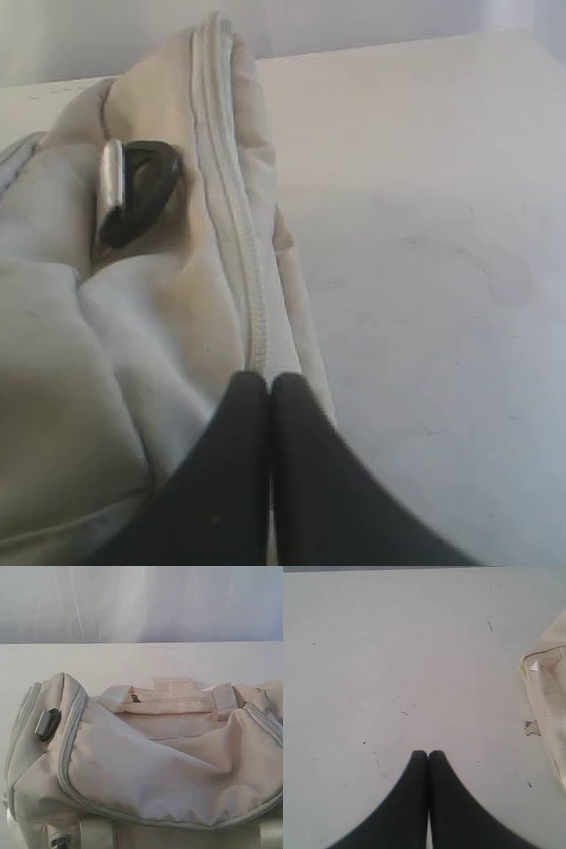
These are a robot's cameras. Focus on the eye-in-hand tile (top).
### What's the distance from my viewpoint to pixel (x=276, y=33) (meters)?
0.733 meters.

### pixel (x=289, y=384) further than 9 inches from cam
no

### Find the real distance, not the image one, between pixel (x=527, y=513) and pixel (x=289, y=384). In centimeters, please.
Somewhere around 19.8 centimeters.

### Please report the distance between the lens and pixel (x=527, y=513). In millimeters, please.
Close to 268 millimeters.

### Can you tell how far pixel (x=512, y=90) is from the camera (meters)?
Depth: 0.565 meters.

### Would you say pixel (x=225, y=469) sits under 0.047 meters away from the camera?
no

